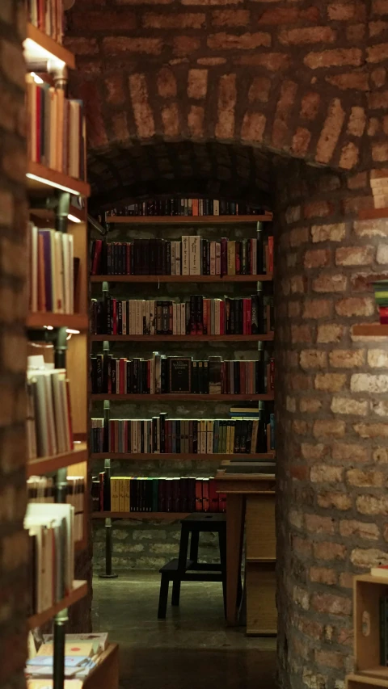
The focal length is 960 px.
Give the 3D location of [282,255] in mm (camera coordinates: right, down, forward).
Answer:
(416, -418, 4504)

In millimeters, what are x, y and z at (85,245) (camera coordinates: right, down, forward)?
(-346, -314, 3051)

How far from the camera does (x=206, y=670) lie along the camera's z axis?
4.98m

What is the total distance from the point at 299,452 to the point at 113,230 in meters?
3.79

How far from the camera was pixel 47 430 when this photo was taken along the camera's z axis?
2631 mm

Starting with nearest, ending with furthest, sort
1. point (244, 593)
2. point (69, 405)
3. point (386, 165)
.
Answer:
point (69, 405) → point (386, 165) → point (244, 593)

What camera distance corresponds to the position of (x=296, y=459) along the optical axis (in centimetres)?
425

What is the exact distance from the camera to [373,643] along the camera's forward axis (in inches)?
130

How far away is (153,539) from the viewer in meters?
7.51

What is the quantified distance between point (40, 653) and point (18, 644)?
1203 mm

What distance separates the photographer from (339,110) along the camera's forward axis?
12.9 ft

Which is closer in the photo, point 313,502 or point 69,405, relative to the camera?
point 69,405

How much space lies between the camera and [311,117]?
3938 mm

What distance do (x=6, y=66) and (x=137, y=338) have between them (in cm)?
505

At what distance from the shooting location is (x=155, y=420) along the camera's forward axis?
721 centimetres

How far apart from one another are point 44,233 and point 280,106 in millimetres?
1651

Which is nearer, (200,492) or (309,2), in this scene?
(309,2)

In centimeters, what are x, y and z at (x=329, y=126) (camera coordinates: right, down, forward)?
(56, -90, 394)

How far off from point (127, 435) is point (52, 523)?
4.56 metres

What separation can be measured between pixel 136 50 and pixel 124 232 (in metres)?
3.61

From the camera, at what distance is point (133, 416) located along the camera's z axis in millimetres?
7527

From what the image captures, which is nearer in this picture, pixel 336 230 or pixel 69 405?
pixel 69 405

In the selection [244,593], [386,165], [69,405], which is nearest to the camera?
[69,405]
